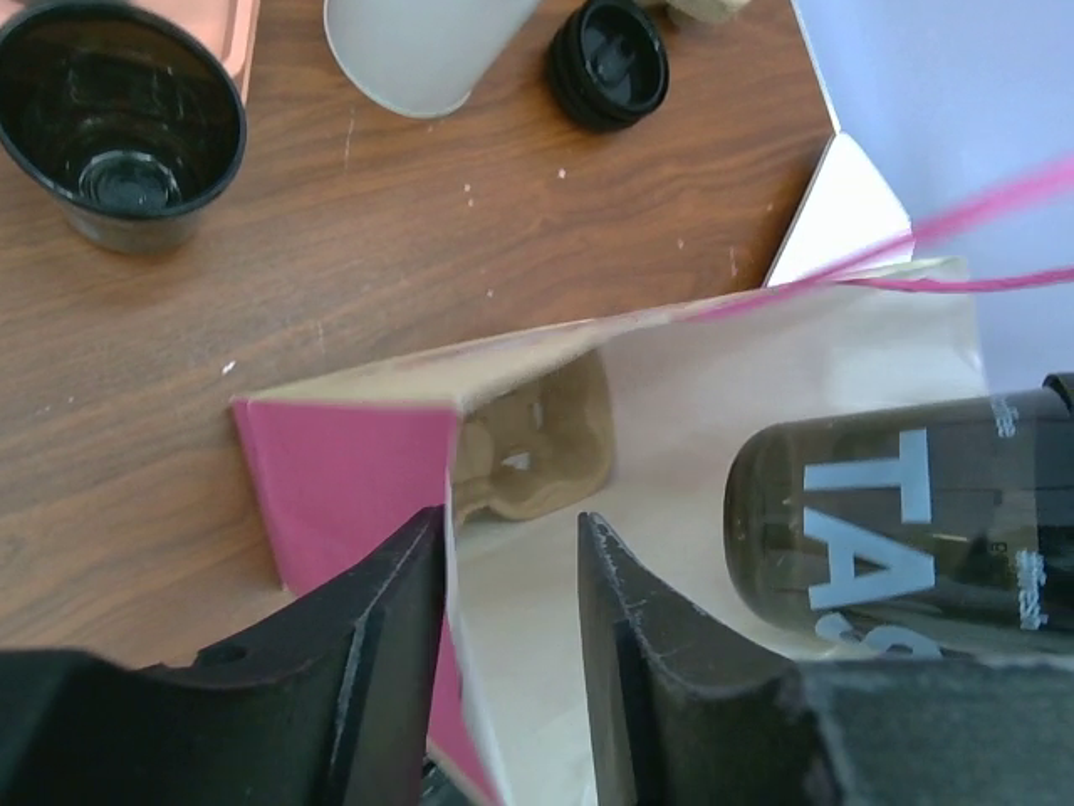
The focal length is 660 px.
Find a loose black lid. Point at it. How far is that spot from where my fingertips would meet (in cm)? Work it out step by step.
Where the fingertips would meet: at (511, 516), depth: about 14.8 cm
Loose black lid: at (606, 64), depth: about 48.3 cm
Forward = object depth - fingertip depth = 48.3 - 14.8 = 33.5 cm
Right of the fingertips: about 5.2 cm
Down from the fingertips: about -28.0 cm
Straight-line distance = sqrt(forward^2 + right^2 + down^2) = sqrt(33.5^2 + 5.2^2 + (-28.0)^2) = 44.0 cm
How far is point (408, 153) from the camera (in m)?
0.430
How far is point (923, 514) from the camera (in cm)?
16.6
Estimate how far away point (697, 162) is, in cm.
56.9
